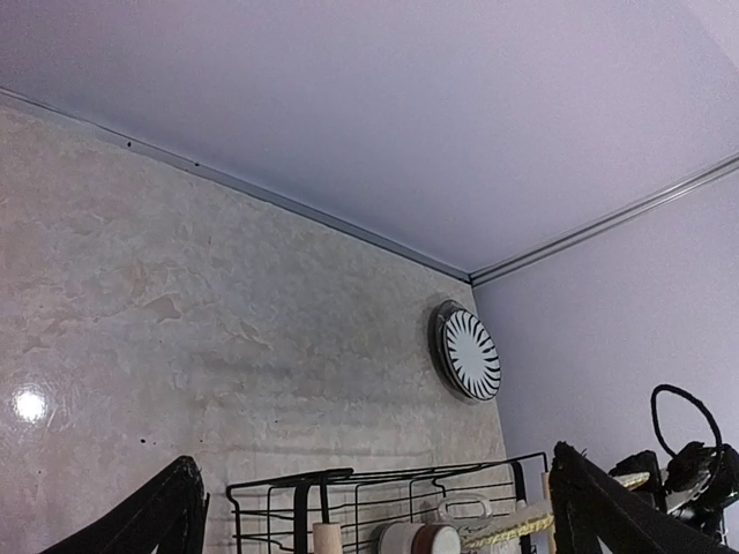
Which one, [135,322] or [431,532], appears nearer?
[135,322]

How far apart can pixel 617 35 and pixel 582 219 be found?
0.546 metres

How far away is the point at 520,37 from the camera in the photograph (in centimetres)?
40.0

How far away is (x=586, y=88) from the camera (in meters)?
0.482

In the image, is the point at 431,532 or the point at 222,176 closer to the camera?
the point at 431,532

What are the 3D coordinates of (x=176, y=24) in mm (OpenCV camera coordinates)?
(-195, -254, 322)

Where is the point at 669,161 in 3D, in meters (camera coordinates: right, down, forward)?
(0.624, -0.245, 0.670)

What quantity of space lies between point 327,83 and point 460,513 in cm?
69.7

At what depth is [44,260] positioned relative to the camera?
30.7cm

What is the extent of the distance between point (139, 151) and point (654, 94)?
752mm

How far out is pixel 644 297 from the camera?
2.625 ft

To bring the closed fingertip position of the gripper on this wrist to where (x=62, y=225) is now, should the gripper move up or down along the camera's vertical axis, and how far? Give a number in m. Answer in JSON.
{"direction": "up", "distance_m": 0.104}

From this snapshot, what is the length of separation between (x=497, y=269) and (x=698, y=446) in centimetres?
80.3

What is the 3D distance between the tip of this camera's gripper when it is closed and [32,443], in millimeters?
337

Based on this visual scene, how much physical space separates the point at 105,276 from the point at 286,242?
275 mm

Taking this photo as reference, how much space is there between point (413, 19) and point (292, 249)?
353mm

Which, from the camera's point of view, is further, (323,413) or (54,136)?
(323,413)

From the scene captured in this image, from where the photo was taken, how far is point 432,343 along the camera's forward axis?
2.573 feet

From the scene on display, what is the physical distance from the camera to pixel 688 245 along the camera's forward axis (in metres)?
0.743

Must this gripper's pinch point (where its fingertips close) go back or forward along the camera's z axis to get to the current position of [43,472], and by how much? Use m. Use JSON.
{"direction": "forward", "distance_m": 0.146}

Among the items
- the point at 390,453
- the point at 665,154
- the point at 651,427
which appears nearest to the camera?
the point at 390,453

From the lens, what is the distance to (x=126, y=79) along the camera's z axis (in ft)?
1.198

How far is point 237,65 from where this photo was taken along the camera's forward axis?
1.281 feet

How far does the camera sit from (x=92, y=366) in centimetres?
31.5

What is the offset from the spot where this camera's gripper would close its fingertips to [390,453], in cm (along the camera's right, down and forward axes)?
(2.9, 21.4, 48.4)

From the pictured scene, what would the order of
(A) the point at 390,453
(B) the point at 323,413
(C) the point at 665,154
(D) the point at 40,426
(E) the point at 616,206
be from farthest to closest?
(E) the point at 616,206 → (C) the point at 665,154 → (A) the point at 390,453 → (B) the point at 323,413 → (D) the point at 40,426

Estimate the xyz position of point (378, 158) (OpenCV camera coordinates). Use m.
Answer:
(0.011, -0.177, 0.588)
